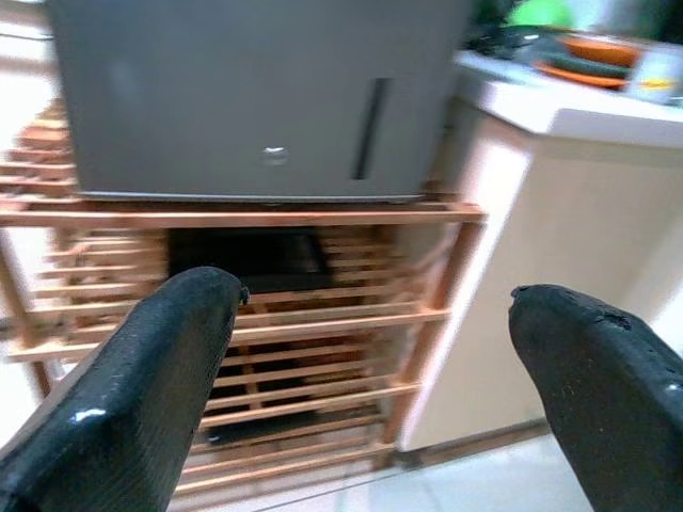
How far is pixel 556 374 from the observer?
8.4cm

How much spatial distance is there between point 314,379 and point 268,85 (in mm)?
567

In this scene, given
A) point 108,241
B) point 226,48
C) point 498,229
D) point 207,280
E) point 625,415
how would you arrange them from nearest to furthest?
1. point 625,415
2. point 207,280
3. point 226,48
4. point 498,229
5. point 108,241

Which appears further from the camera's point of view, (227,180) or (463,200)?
(463,200)

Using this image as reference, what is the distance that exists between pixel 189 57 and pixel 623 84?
762mm

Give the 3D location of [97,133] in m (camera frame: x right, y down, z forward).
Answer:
(-0.221, -0.104, 0.386)

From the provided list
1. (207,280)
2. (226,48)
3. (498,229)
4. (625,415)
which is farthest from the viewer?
(498,229)

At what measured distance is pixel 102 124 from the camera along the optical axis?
38.2 centimetres

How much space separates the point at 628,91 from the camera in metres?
0.752

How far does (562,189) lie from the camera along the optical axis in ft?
1.797

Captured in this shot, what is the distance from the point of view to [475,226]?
58.0 centimetres

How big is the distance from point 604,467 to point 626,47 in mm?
931

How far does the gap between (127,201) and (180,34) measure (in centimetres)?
17.1

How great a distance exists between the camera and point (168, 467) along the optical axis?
70 mm

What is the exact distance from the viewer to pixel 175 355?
0.222 feet

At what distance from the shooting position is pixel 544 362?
0.088 meters

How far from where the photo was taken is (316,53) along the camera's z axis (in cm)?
39.9

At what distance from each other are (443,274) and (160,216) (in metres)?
0.402

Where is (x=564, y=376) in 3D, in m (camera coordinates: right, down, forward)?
(0.042, 0.024, 0.082)

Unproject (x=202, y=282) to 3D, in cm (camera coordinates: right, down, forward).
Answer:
(-2.8, 0.6, 8.5)

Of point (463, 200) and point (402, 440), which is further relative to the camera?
point (402, 440)

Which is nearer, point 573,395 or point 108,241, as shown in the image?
point 573,395

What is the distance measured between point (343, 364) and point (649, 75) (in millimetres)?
719
